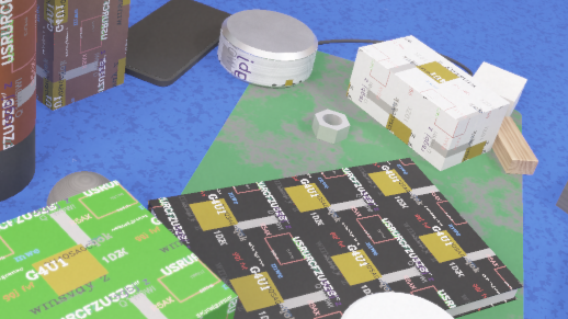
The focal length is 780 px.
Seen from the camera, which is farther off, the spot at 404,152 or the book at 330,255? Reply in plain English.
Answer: In this photo, of the spot at 404,152 and the book at 330,255, the more distant one is the spot at 404,152.
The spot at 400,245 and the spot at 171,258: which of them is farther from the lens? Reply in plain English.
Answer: Measured from the camera, the farther of the spot at 400,245 and the spot at 171,258 is the spot at 400,245.
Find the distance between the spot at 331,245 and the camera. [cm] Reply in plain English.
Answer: The range from the camera to the spot at 331,245 is 50.5 cm.
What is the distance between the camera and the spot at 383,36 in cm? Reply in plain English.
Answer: Measured from the camera, the spot at 383,36 is 79.0 cm away.
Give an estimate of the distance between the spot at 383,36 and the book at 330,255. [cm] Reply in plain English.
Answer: The spot at 383,36 and the book at 330,255 are 35.6 cm apart.
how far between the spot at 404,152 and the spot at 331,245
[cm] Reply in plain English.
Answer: A string stretched from the spot at 404,152 to the spot at 331,245 would measure 15.2 cm.
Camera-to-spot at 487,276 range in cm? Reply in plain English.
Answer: From the lens, the spot at 487,276 is about 50.6 cm away.
